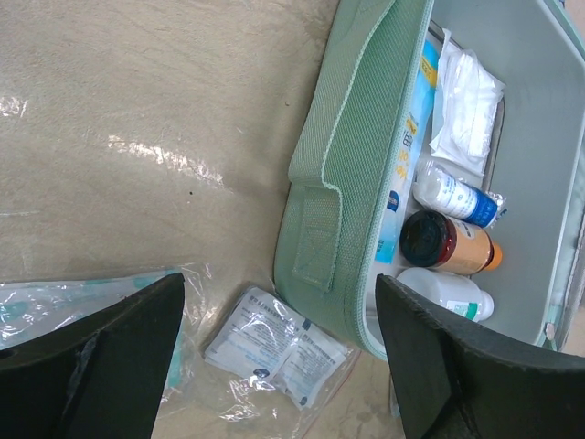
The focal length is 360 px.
Distance from the claw tips to the orange cap at pixel column 498, row 255 is estimated at 0.25 m.
